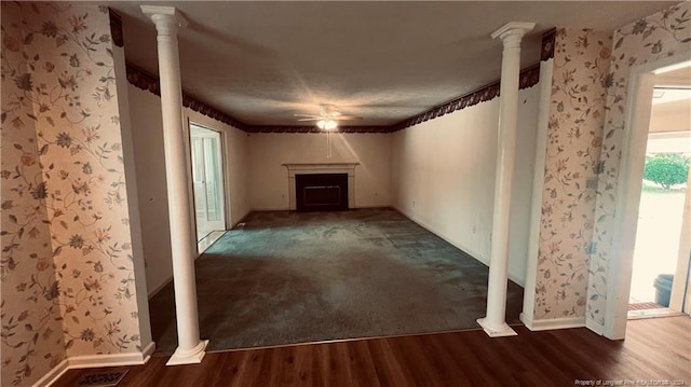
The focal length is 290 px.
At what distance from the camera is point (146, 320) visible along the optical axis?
1949mm

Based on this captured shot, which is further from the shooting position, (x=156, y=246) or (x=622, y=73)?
(x=156, y=246)

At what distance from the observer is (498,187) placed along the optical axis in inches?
82.5

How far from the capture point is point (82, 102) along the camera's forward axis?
169 cm

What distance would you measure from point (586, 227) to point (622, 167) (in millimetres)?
485

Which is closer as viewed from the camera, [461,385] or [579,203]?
[461,385]

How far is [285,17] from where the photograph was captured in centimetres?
172

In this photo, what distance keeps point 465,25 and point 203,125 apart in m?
3.68

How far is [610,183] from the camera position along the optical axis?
205 cm

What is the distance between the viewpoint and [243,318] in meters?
2.38

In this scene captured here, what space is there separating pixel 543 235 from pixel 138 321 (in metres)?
2.82

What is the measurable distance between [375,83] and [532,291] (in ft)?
8.06

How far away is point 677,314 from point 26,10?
4.93m

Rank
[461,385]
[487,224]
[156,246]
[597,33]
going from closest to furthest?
[461,385] < [597,33] < [156,246] < [487,224]

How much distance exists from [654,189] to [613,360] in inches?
141

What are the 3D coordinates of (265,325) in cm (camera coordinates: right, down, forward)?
(-63, 103, 228)

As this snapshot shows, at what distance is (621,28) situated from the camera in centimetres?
197

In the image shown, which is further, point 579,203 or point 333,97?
point 333,97

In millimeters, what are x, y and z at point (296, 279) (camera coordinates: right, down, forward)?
(-527, 926, 3135)

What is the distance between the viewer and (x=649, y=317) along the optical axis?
7.72 feet

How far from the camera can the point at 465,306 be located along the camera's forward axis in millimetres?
2547

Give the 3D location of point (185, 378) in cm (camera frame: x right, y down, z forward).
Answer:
(-96, 111, 175)

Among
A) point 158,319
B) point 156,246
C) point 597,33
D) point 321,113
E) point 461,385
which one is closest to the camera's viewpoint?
point 461,385
